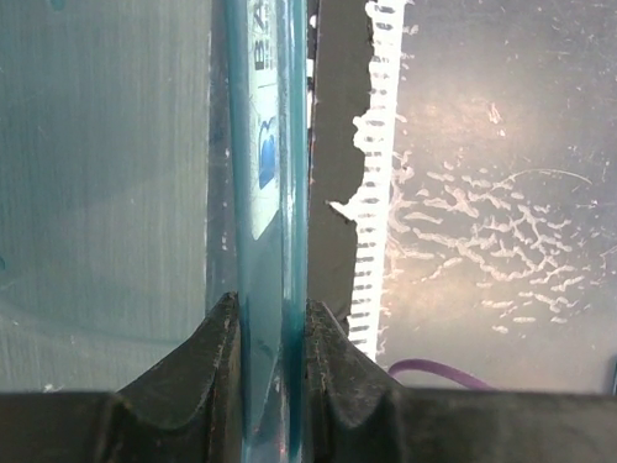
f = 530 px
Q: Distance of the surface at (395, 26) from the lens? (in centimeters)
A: Roughly 37.6 cm.
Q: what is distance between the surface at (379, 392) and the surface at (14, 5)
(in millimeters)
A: It's about 291 mm.
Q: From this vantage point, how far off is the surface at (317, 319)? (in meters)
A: 0.121 m.
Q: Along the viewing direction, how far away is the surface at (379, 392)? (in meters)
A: I'd estimate 0.082 m.
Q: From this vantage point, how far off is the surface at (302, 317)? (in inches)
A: It's about 5.1 in away.
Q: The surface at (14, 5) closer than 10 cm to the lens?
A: no
